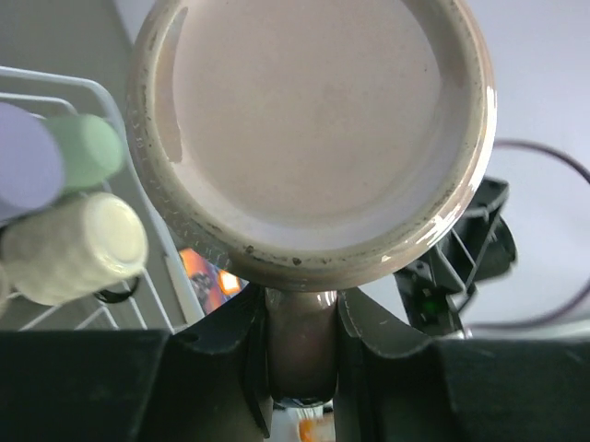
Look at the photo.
How far from the camera would you say the surface at (x=204, y=125) is?
Answer: ~0.073 metres
How far from the camera would you say the surface at (x=80, y=400) is?
Answer: ~0.030 metres
How far from the camera would you say the surface at (x=112, y=301) is?
Answer: ~0.383 metres
How far from the camera would you say the surface at (x=302, y=208) is?
Answer: ~0.075 metres
How far from the camera would you say the surface at (x=417, y=125) is?
Answer: ~0.073 metres
How far from the camera would you say the surface at (x=355, y=354) is?
Answer: ~0.068 metres
